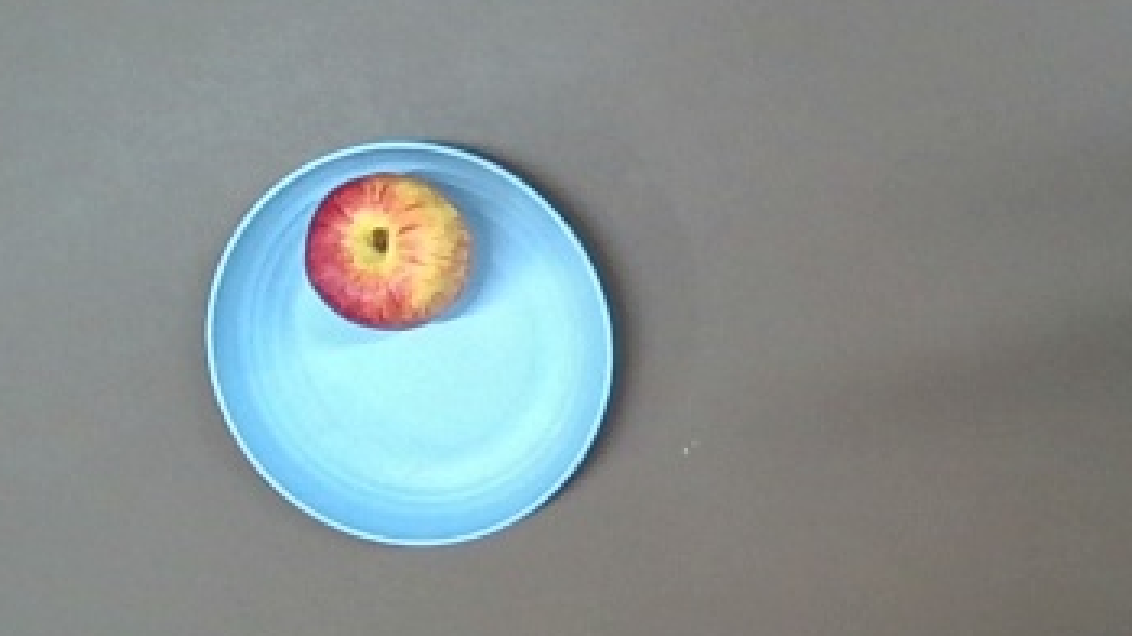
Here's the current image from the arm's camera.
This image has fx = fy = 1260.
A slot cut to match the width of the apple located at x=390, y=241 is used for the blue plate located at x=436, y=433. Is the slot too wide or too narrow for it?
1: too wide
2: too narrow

2

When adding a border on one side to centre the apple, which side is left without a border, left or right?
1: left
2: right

2

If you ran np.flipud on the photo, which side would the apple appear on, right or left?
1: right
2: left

2

